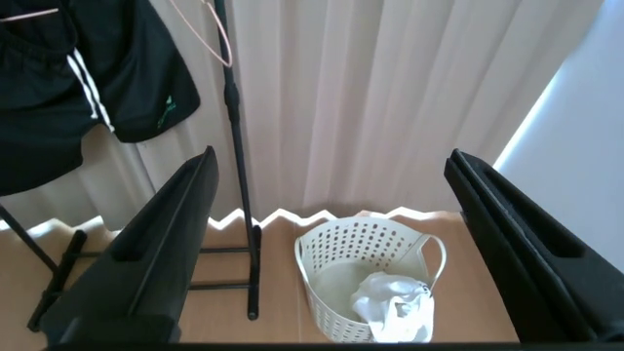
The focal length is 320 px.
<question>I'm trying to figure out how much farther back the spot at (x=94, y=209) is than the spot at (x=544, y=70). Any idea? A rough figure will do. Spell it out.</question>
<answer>Thirty-four centimetres.</answer>
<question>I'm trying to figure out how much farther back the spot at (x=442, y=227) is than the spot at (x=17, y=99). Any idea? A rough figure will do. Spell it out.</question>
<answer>Ninety-eight centimetres.</answer>
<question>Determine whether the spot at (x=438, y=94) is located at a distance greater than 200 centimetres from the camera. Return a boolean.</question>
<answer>False</answer>
